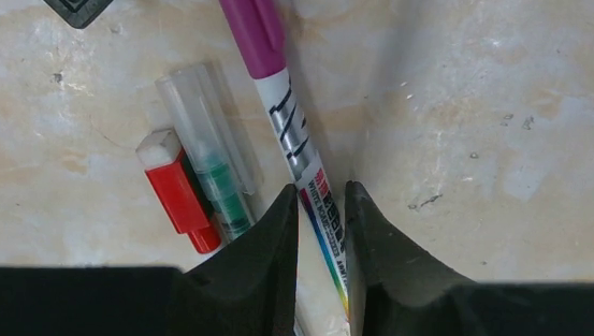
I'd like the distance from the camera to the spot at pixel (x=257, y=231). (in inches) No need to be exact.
4 in
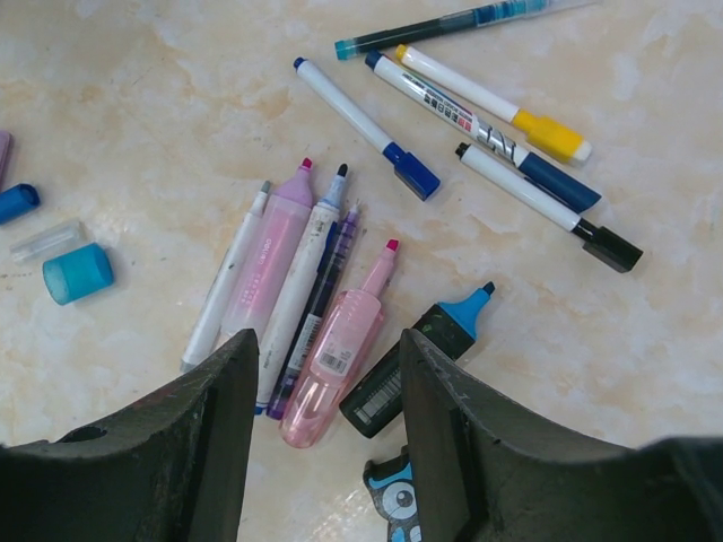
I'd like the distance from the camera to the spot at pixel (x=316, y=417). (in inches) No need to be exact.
10 in
